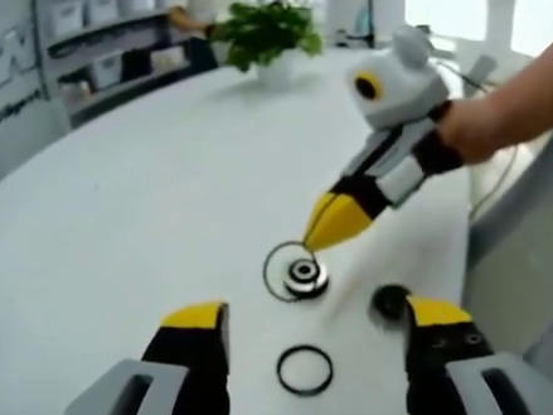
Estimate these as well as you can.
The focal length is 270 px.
Any idea how far pixel (102,182) is from pixel (430,215) in cm?
About 57.1 centimetres, straight-line.

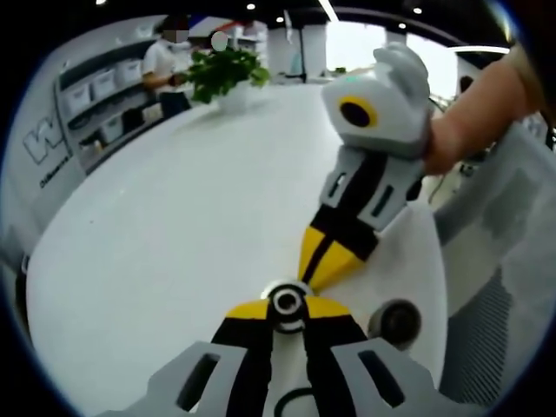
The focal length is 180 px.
Any idea how far pixel (268,55) is from pixel (217,92) in cm?
About 440.6 centimetres, straight-line.

